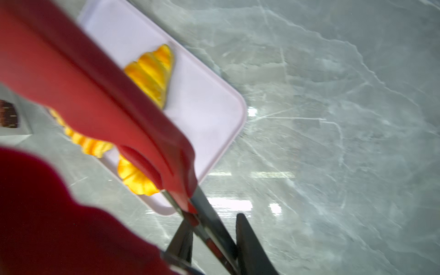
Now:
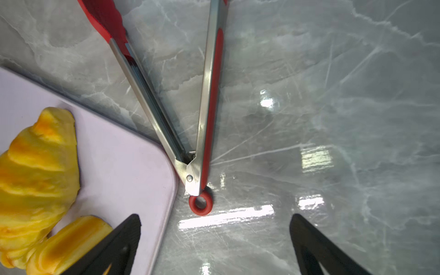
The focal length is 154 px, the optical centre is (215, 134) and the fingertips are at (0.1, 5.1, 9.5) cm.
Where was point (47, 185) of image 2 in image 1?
[158, 95]
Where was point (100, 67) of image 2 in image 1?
[208, 32]
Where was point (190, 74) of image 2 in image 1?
[271, 60]
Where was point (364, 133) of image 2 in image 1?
[351, 121]
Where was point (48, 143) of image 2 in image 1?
[163, 68]
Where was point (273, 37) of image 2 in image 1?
[322, 58]
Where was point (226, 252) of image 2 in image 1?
[259, 173]
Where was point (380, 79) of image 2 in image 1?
[364, 97]
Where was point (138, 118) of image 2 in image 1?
[225, 75]
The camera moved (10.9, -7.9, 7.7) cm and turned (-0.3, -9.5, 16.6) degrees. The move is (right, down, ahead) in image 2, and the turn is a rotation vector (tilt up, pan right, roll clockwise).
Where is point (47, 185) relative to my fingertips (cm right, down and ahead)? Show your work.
Same point in image 1: (158, 95)
Lens distortion: small
Corrected for the turn = (158, 95) rotated by (0.3, 9.5, -16.6) degrees = (177, 110)
Shift in x = 177 − 47 = 130 px
Pixels from centre = 177 − 215 = -38 px
Depth = (focal length × move right − pixels from centre × move ahead) ÷ shift = (154 × 10.9 − (-38) × 7.7) ÷ 130 = (1678.6 − (-292.6)) ÷ 130 = 1971.2 ÷ 130 = 15.2 cm
Right of the camera ≈ -16.6 cm
Down from the camera ≈ 4.7 cm
From the fingertips = (right, down, depth) − fingertips = (-16.6, 4.7, 15.2) − (0.1, 5.1, 9.5) = (-16.7, -0.4, 5.7) cm
If I closed now, would that point be between the fingertips? no
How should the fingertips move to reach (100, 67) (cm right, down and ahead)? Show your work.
Same point in image 1: (208, 32)
Lens distortion: small
Corrected for the turn = (208, 32) rotated by (0.3, 9.5, -16.6) degrees = (204, 34)
Shift in x = 204 − 100 = 104 px
Pixels from centre = 204 − 215 = -11 px
Depth = (focal length × move right − pixels from centre × move ahead) ÷ shift = (154 × 10.9 − (-11) × 7.7) ÷ 104 = (1678.6 − (-84.7)) ÷ 104 = 1763.3 ÷ 104 = 17.0 cm
Right of the camera ≈ -12.7 cm
Down from the camera ≈ -6.9 cm
From the fingertips = (right, down, depth) − fingertips = (-12.7, -6.9, 17.0) − (0.1, 5.1, 9.5) = (-12.8, -12.0, 7.5) cm
If I closed now, would that point be between the fingertips? no
